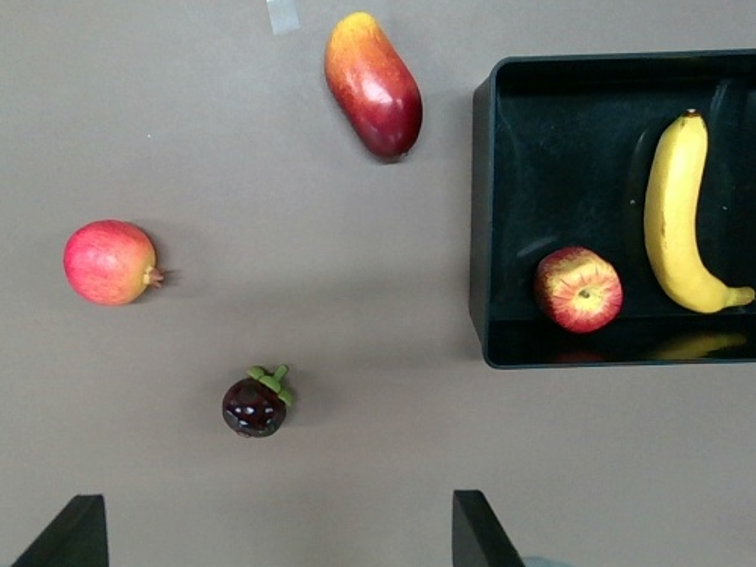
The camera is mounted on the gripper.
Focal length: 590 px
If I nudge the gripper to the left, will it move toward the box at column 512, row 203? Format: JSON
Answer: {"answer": false}
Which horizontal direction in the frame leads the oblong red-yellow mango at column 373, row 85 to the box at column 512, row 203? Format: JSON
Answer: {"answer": "right"}
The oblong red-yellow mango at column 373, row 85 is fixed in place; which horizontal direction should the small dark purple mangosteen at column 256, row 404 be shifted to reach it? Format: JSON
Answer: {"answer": "right"}
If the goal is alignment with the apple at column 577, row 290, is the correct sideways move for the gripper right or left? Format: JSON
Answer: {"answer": "right"}
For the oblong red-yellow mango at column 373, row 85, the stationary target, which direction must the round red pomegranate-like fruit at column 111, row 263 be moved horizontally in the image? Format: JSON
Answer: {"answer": "right"}
